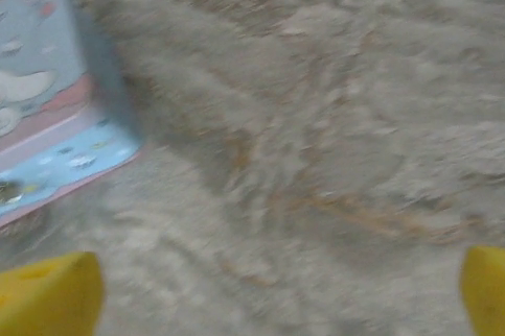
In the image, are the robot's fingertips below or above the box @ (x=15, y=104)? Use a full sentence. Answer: The robot's fingertips appear below the box @ (x=15, y=104) in the image.
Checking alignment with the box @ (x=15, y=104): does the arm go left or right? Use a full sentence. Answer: In this image, the box @ (x=15, y=104) sits on the gripper's left.
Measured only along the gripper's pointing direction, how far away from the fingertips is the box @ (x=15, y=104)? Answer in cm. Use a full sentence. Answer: The along-axis distance from the fingertips to the box @ (x=15, y=104) works out to 15.2 cm.
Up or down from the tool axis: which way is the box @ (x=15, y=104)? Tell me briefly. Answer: It's down.
